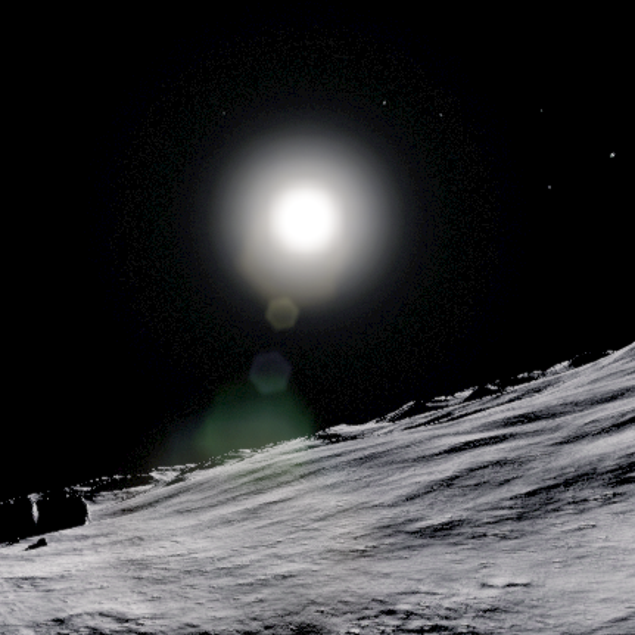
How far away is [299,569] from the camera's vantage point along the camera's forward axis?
30778 millimetres

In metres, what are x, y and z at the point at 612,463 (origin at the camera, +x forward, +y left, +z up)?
(38.59, -22.82, -11.81)

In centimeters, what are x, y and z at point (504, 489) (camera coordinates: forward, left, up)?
(4055, -1552, -1491)

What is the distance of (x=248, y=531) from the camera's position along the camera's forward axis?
4894 cm

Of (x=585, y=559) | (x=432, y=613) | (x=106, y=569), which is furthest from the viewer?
(x=106, y=569)

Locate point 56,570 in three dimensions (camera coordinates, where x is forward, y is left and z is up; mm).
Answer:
(41517, 24906, -24437)

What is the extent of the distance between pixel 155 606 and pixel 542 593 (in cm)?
2246

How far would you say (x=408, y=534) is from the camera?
111 ft

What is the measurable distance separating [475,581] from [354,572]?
25.4ft

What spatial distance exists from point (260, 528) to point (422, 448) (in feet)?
127

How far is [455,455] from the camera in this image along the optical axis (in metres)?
65.9

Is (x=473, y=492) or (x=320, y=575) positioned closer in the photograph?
(x=320, y=575)

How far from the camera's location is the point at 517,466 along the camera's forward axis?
47.7m

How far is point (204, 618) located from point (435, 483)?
30.0 m

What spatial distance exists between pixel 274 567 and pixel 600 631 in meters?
21.4

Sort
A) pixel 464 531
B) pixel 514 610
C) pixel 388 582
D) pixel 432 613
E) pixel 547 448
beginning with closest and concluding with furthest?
pixel 514 610 → pixel 432 613 → pixel 388 582 → pixel 464 531 → pixel 547 448

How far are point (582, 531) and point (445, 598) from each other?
10032 millimetres

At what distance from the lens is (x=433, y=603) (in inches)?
858

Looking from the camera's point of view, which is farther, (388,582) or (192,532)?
(192,532)

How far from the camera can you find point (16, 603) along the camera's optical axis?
30.4 m

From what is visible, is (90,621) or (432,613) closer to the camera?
(432,613)

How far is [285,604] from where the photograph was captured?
25.2 meters

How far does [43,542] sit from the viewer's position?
204ft
